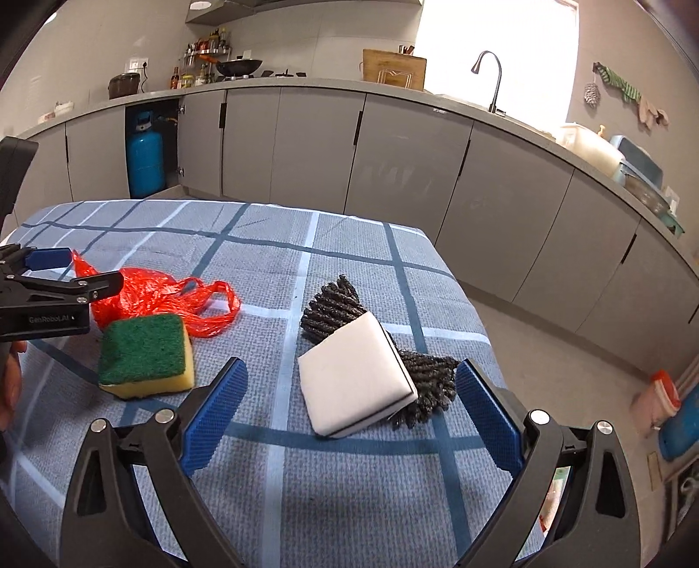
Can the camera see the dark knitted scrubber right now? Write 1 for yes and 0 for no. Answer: 1
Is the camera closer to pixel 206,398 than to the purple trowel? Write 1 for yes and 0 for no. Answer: Not in frame
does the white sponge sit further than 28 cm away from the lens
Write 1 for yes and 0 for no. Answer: 0
